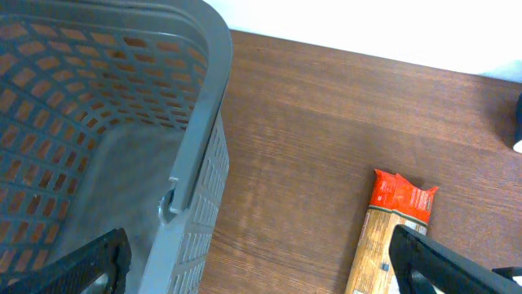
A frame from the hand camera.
Question: Could you estimate how far the grey basket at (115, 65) is from the fingertips of the gripper in millimetres?
Answer: 312

